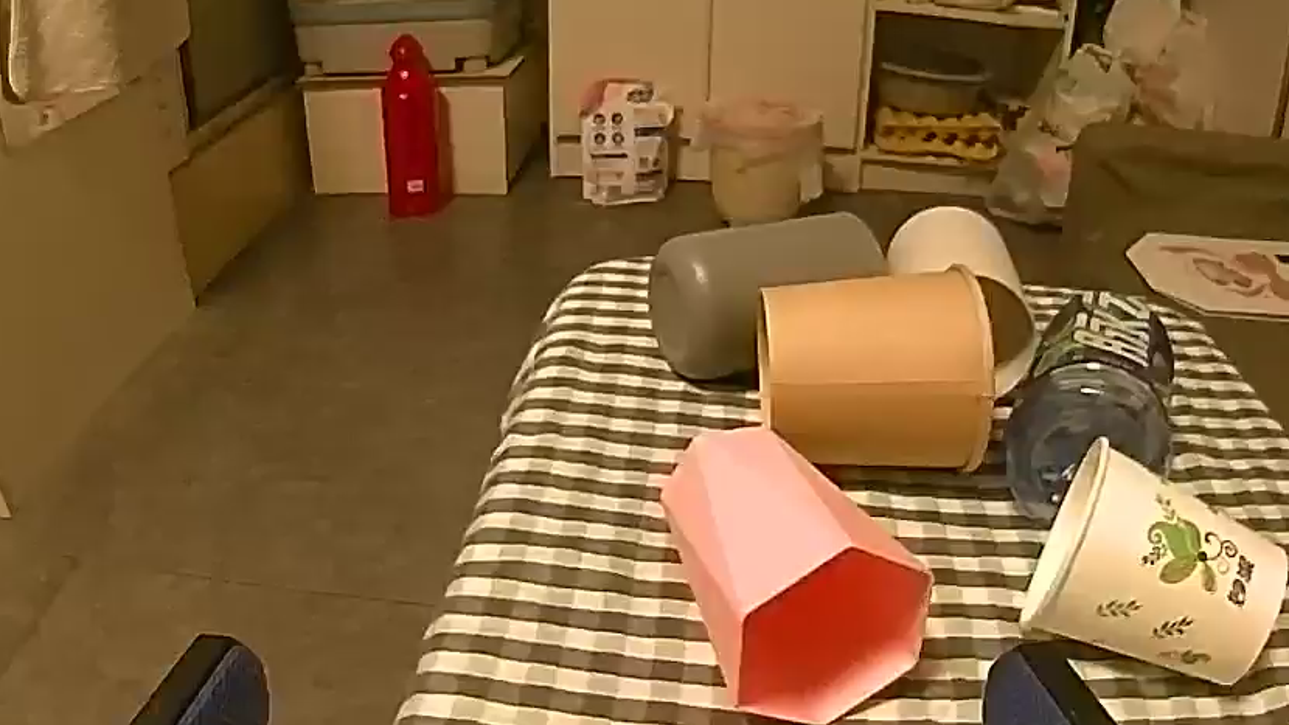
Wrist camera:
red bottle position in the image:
(415,128)
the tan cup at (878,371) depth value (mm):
356
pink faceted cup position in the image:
(792,581)
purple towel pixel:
No purple towel in view
